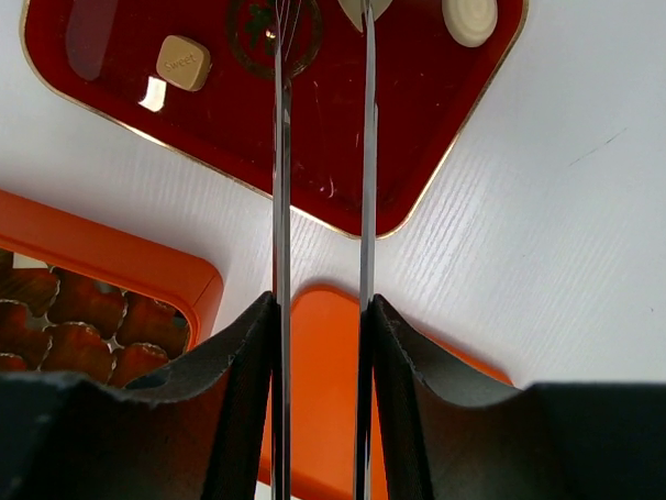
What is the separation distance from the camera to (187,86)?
9.49 inches

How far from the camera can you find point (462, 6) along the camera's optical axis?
0.732ft

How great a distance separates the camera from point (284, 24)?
9.33 inches

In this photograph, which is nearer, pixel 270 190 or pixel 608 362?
pixel 270 190

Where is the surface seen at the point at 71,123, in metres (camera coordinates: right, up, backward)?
(-0.161, 0.078, -0.262)

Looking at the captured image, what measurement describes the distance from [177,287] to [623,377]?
1.057 feet

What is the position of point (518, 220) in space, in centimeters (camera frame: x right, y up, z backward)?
(11.9, 1.9, -27.6)

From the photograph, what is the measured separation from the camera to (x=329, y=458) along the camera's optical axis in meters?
0.355

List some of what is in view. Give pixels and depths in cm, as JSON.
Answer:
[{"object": "tan square", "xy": [181, 62], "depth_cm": 23.6}]

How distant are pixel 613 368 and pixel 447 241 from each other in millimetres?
164

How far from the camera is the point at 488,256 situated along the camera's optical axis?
0.936 feet

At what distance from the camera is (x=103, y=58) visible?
0.247 metres

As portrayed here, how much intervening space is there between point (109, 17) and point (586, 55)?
270mm

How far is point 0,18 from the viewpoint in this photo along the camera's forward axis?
241 mm

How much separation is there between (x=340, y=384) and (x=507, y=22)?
258 millimetres

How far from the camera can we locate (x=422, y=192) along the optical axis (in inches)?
9.96

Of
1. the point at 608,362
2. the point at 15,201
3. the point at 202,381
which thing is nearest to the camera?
the point at 202,381

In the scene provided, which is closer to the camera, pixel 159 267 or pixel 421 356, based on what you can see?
pixel 421 356
